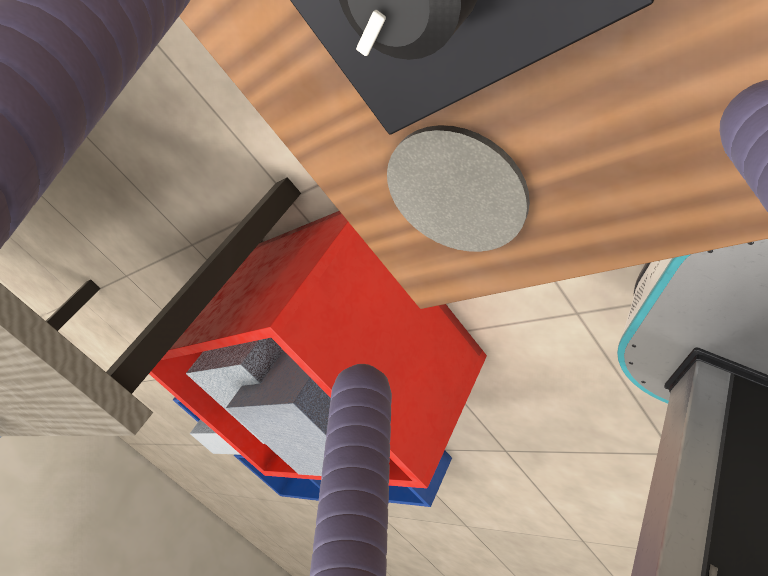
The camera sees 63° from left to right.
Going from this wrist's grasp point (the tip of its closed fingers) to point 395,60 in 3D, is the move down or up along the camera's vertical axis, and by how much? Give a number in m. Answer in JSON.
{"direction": "up", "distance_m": 0.097}

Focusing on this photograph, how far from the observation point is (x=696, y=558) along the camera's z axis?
3.014 ft

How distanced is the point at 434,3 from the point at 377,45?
0.04m

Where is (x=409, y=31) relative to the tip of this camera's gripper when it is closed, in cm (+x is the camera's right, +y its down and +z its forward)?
(0.2, -8.8, 13.3)

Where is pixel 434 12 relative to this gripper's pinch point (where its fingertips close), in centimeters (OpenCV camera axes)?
(1.2, -9.2, 12.3)

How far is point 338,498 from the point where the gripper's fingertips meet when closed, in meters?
0.07

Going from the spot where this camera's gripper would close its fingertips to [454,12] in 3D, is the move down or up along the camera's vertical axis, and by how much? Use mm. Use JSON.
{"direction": "up", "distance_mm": 93}

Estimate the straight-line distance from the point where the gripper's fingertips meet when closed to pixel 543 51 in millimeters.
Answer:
189

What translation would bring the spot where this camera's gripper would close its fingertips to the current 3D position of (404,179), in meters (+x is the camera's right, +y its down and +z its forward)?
(0.005, -0.051, 0.293)

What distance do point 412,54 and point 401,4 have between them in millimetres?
26

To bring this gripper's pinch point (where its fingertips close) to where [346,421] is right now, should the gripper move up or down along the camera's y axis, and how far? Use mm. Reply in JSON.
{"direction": "down", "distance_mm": 57}

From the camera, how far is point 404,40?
27.6cm

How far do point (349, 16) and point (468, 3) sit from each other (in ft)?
0.18

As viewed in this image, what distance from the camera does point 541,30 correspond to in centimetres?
28.7

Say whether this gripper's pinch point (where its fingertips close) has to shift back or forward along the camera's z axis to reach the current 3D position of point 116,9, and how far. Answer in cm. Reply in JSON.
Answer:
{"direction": "back", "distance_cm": 6.1}

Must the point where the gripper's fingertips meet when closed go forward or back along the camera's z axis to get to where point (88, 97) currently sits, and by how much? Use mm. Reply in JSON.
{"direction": "back", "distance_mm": 69}

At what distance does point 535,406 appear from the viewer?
198.0cm

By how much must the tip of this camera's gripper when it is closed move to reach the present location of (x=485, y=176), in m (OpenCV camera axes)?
(0.055, -0.047, 0.260)

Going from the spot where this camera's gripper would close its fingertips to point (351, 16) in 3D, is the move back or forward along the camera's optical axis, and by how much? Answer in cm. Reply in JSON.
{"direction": "forward", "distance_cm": 14.3}

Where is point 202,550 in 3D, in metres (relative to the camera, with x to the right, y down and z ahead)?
(-1.449, 2.095, 5.014)
